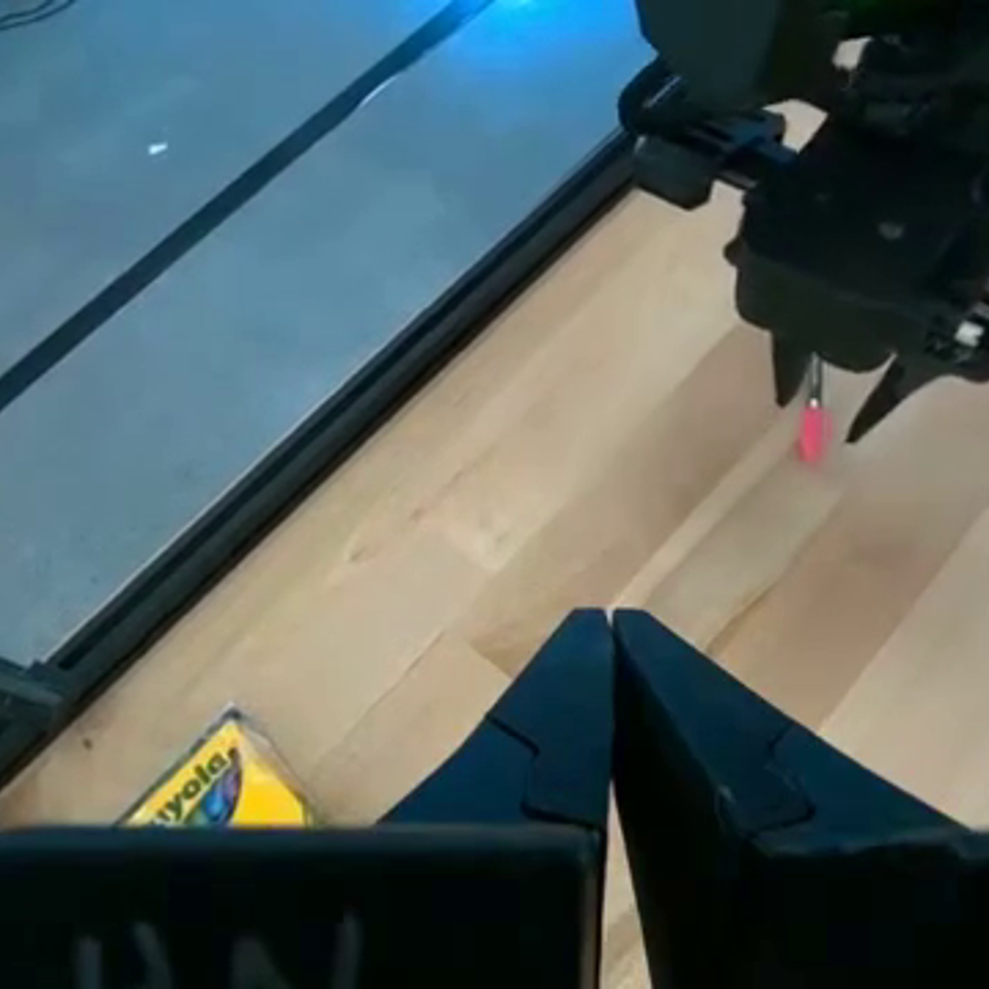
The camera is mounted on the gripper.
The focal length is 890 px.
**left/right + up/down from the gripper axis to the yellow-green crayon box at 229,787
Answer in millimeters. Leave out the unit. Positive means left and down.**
(+123, +158)

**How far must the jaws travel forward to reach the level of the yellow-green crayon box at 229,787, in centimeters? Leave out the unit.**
17.9

